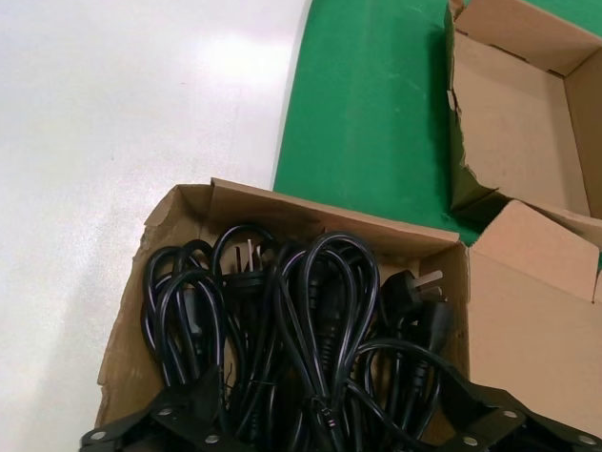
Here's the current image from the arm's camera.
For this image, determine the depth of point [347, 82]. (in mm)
Approx. 358 mm.
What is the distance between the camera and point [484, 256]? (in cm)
Approx. 27.5 cm.
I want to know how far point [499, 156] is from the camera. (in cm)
Approx. 38.5 cm.
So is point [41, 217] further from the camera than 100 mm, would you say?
Yes.
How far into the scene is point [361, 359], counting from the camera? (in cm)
Approx. 25.0 cm.
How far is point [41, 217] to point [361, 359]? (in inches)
Approx. 9.1 in.
